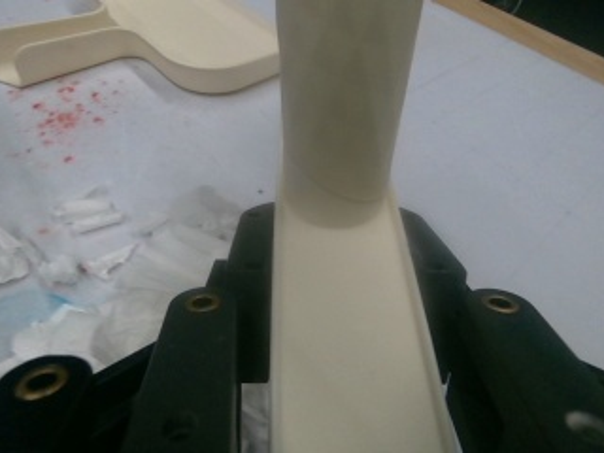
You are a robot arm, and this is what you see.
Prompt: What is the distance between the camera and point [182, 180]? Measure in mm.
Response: Roughly 201 millimetres

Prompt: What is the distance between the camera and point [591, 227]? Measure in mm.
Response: Roughly 213 millimetres

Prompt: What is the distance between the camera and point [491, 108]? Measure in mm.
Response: Roughly 272 millimetres

